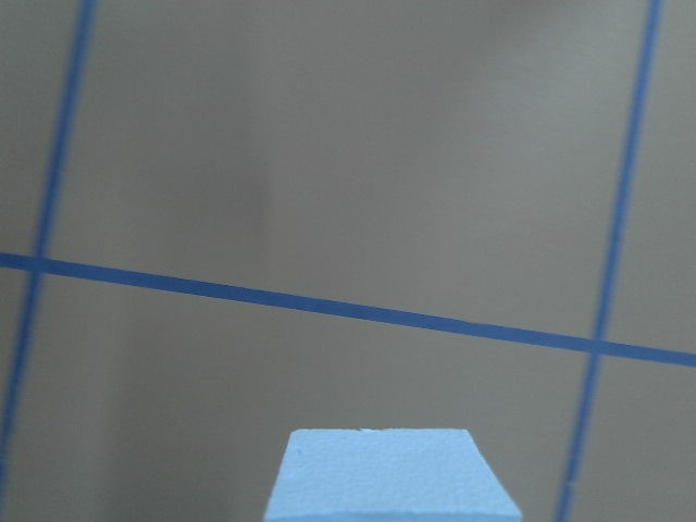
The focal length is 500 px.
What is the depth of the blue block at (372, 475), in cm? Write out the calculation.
True size ~ 5.2 cm
Endpoints: (278, 475), (494, 475)
Size in pixels = 494 - 278 = 216 px
Distance from the camera = focal length * true size / size in pixels = 500 * 5.2 / 216 = 12.0 cm
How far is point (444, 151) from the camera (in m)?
0.36
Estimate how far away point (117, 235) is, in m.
0.35
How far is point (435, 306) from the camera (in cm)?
36.4
